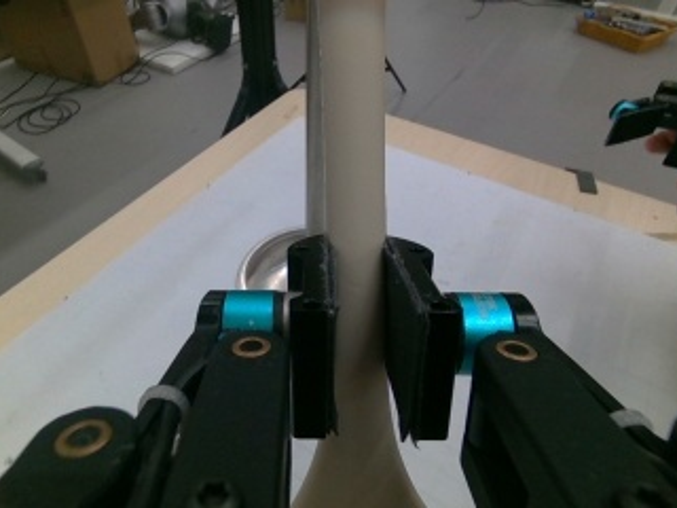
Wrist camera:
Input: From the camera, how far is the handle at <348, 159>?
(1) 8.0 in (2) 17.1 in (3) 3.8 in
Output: 3
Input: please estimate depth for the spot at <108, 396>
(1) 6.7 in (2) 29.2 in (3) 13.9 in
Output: 3
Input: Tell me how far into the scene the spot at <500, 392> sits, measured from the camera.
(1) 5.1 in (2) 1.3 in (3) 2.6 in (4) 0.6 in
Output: 3
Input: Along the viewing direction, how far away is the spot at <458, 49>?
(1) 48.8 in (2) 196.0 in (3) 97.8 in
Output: 3
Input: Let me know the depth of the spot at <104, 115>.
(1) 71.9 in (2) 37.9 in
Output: 1
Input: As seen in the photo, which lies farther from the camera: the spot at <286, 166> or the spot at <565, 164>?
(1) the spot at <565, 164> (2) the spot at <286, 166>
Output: 1
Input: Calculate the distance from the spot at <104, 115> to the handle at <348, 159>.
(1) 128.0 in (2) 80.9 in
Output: 2
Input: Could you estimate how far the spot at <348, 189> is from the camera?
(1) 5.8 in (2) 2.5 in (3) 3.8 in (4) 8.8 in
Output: 3
